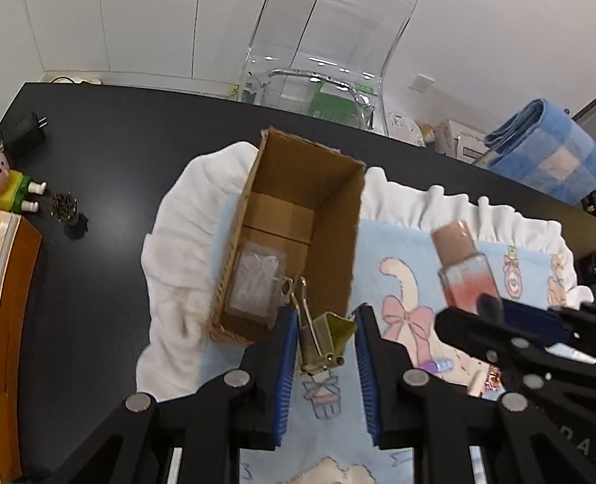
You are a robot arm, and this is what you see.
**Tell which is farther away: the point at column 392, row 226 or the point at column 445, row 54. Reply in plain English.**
The point at column 445, row 54.

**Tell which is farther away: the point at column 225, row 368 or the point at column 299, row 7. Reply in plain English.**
That would be the point at column 299, row 7.

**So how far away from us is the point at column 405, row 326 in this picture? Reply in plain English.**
Maybe 42.2 centimeters.

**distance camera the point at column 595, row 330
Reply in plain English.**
The point at column 595, row 330 sits about 10.1 centimeters away.

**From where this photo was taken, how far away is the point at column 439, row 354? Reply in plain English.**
I'd say 42.0 centimeters.

